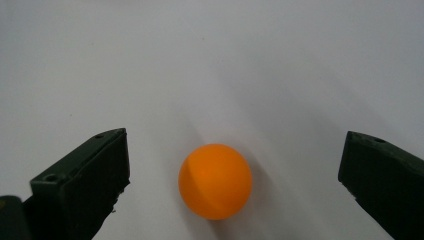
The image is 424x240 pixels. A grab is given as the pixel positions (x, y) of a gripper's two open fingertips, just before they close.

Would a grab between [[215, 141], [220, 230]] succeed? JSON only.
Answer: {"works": true}

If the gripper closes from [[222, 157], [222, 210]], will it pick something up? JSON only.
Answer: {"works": false, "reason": "too_narrow"}

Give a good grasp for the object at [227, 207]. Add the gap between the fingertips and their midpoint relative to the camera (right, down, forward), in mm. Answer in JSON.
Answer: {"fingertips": [[170, 209], [260, 158]], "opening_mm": 63, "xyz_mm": [3, 39, 133]}

